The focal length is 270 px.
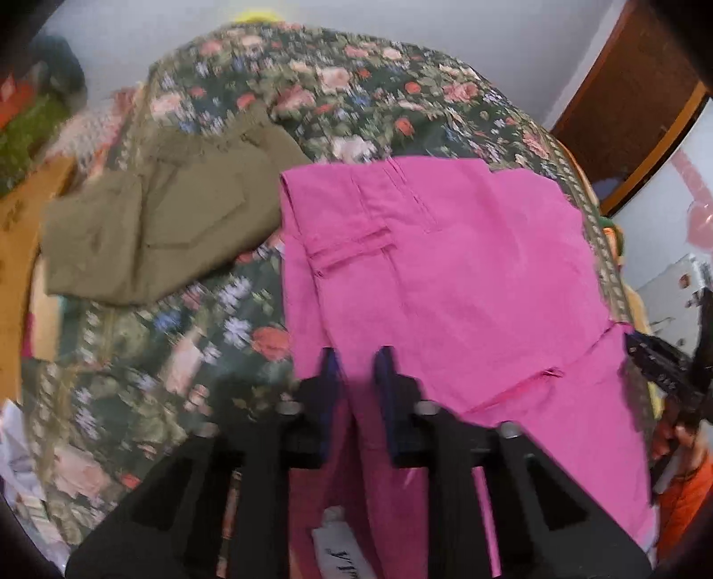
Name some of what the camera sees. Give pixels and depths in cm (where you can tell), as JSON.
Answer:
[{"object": "floral bedspread", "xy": [147, 356], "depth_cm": 16.9}, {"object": "wooden board", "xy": [14, 267]}, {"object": "white label", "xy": [338, 548]}]

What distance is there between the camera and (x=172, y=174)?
235mm

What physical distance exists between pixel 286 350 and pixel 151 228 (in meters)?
0.21

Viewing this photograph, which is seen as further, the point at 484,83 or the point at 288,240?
the point at 484,83

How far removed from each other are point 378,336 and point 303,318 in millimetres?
38

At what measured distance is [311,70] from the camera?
0.995 ft

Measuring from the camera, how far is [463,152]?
0.23 metres

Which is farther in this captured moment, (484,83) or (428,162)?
(484,83)

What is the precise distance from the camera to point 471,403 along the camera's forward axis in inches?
4.94

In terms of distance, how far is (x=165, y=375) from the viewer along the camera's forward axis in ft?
0.47

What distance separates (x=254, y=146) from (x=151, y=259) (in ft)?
0.50

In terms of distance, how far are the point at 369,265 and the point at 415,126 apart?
0.15m

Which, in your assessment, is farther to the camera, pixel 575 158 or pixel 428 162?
pixel 575 158

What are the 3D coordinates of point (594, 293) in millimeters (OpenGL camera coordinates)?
(227, -6, -191)

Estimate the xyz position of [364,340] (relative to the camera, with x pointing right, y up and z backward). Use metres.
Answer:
(0.003, -0.025, -0.130)

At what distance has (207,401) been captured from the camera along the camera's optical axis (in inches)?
4.42

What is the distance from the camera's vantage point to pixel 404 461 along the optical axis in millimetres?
69

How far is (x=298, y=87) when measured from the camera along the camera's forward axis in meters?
0.31
